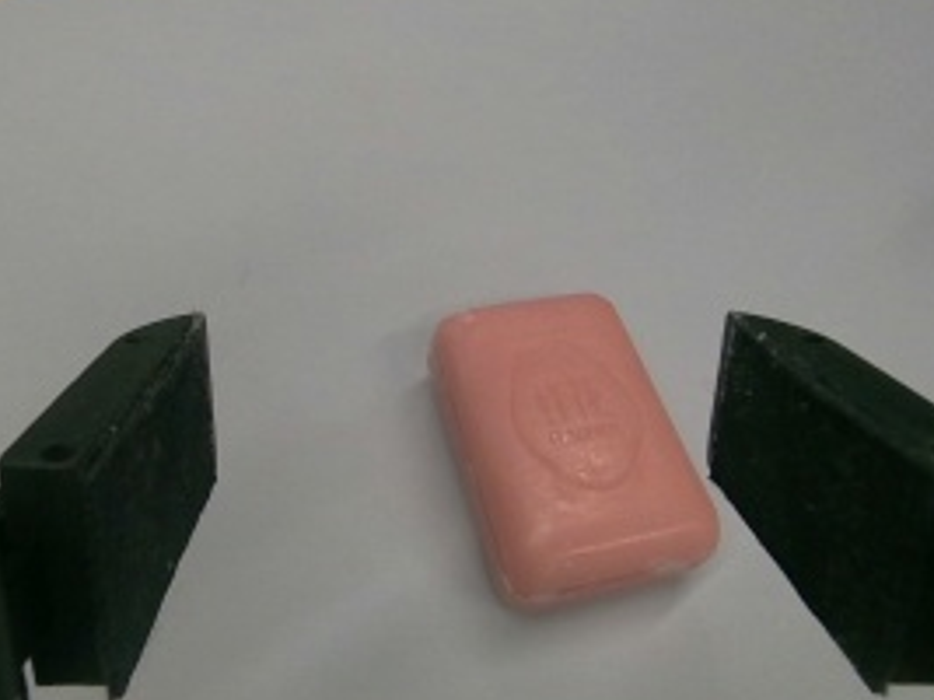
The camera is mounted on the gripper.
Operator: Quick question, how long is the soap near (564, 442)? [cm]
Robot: 8cm
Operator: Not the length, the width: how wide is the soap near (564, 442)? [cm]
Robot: 5cm
